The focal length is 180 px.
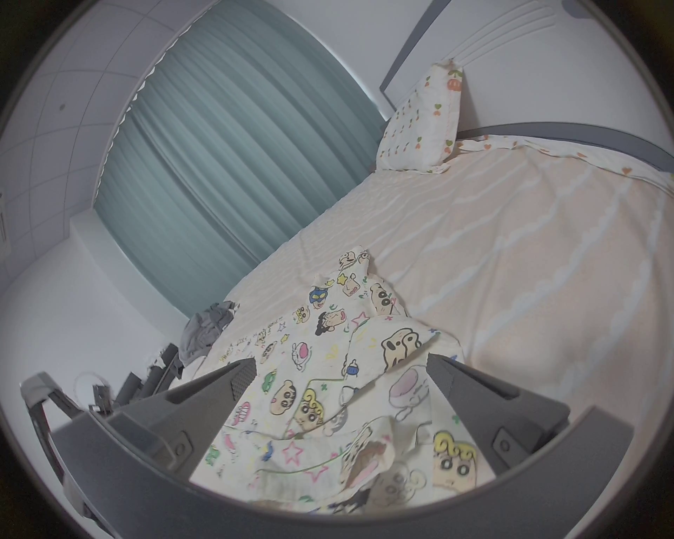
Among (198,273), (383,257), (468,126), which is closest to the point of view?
(383,257)

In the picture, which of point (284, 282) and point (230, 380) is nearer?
point (230, 380)

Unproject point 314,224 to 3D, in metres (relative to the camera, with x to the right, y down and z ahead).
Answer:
(-0.134, -0.277, 1.086)

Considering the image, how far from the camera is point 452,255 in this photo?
213 mm

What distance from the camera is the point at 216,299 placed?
192.8cm

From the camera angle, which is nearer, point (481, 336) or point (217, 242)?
point (481, 336)

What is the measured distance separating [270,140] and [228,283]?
148.6 cm

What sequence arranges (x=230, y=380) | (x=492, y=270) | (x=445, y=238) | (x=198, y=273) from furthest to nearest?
(x=198, y=273) → (x=445, y=238) → (x=492, y=270) → (x=230, y=380)

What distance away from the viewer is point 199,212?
4.759ft

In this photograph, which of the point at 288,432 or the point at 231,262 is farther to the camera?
the point at 231,262

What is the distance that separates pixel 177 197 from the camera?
1.355 m

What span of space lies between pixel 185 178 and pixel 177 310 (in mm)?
1818

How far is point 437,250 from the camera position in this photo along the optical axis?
239mm

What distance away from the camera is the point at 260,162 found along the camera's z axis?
4.280 feet

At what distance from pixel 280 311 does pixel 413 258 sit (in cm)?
34.7

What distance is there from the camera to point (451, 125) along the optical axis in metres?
0.400

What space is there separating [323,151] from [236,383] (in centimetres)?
156.5

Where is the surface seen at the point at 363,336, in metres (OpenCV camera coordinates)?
(0.030, 0.073, 0.193)

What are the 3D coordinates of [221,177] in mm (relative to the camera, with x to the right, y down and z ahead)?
(-1021, -814, 1334)

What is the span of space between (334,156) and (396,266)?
4.499 ft

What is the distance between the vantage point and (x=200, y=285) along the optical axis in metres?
1.832

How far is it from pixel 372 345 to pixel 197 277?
7.528ft

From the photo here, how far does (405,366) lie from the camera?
14.8 centimetres
